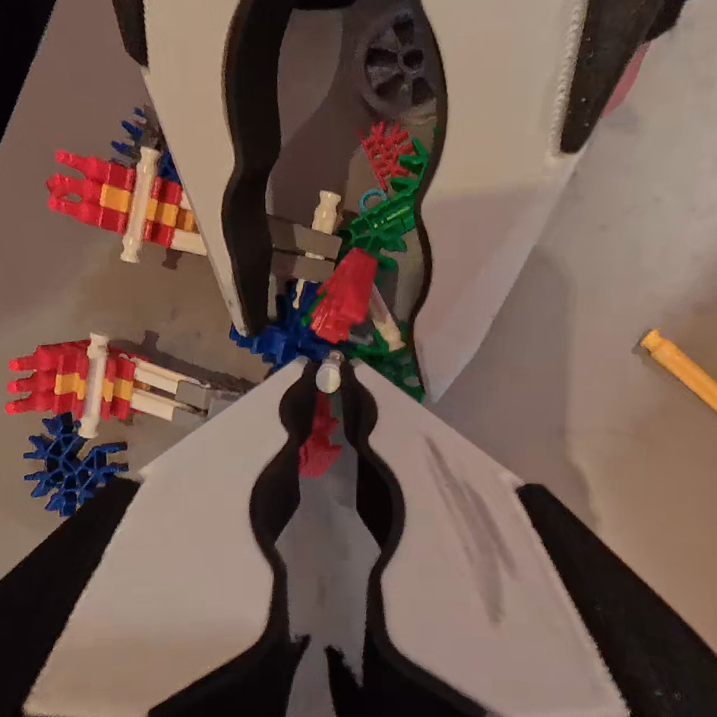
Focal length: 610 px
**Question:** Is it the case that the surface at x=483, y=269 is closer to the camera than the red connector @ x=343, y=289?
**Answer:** yes

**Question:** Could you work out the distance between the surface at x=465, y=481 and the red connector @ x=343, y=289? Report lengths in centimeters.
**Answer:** ~7.4 cm

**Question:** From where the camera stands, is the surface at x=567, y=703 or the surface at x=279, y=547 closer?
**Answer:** the surface at x=567, y=703

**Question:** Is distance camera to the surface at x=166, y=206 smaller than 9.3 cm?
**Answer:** no

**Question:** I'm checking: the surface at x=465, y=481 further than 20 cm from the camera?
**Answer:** no

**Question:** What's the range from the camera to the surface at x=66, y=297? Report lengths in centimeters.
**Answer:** ~22.5 cm

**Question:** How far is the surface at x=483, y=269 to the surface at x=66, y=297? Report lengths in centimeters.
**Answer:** ~16.9 cm

